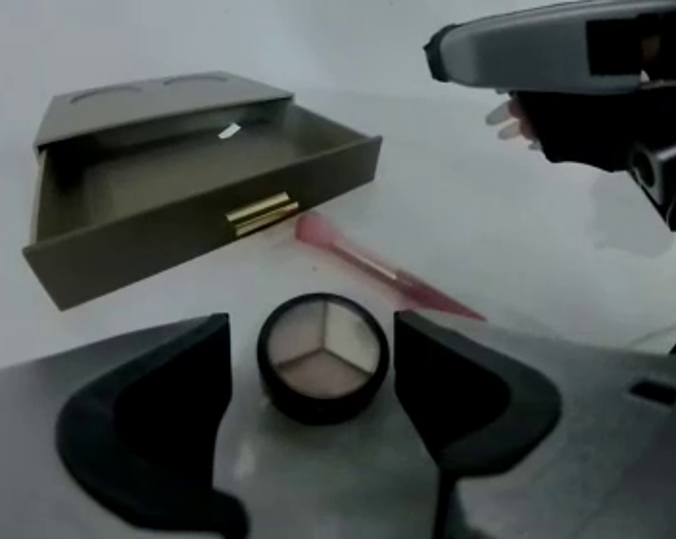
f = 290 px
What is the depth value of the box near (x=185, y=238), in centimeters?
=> 14.3 centimeters.
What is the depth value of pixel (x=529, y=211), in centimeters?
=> 23.0 centimeters.
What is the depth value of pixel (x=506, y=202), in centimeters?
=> 23.7 centimeters.
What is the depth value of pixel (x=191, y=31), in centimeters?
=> 36.0 centimeters.
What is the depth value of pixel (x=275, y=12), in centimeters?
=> 35.4 centimeters.
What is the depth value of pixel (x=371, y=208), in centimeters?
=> 21.2 centimeters.
